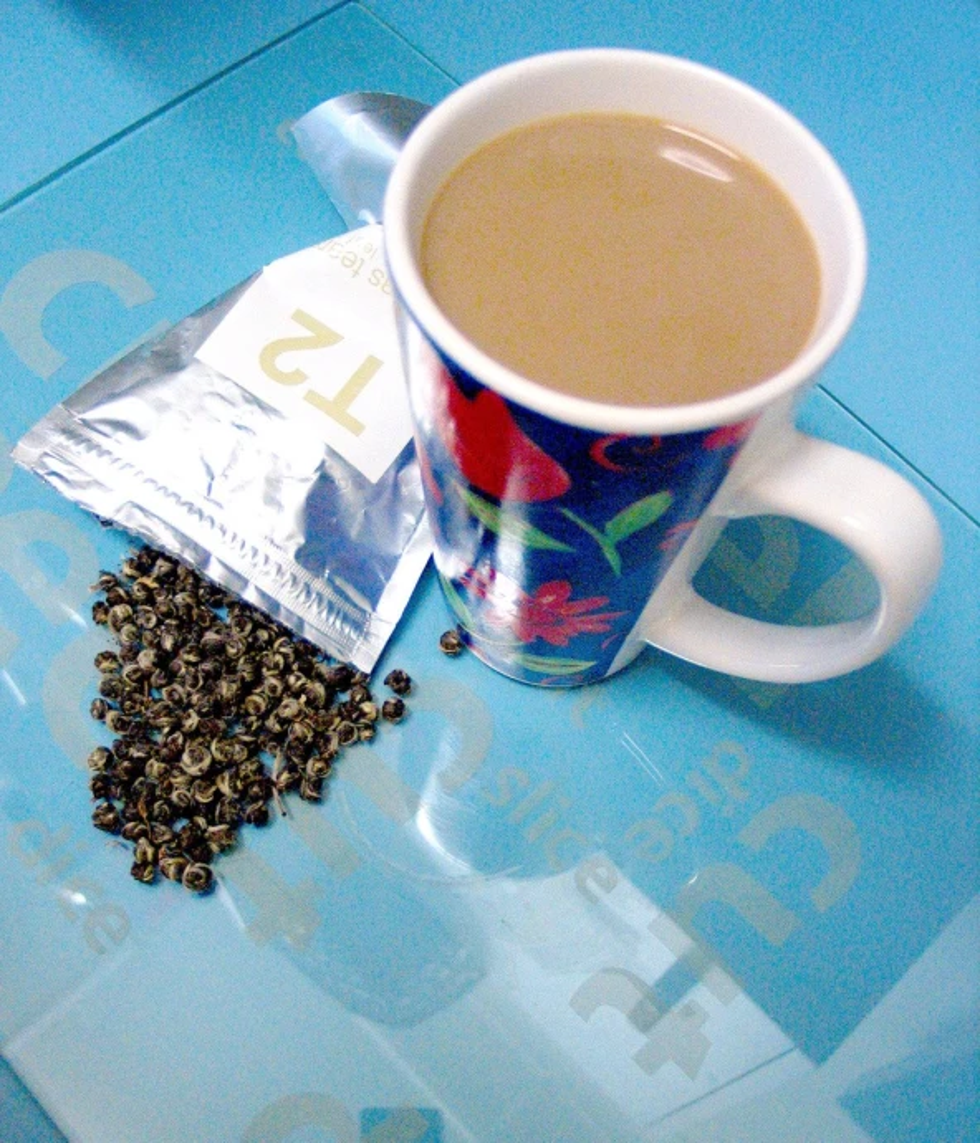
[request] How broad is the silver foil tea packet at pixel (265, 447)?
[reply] 0.085 m
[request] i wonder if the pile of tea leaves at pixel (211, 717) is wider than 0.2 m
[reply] Nope
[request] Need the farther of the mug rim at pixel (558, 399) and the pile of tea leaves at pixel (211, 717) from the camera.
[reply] The pile of tea leaves
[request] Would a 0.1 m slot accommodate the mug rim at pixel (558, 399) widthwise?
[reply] Yep
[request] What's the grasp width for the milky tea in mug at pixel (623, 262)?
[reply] 0.076 m
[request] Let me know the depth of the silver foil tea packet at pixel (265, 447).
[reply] 0.398 m
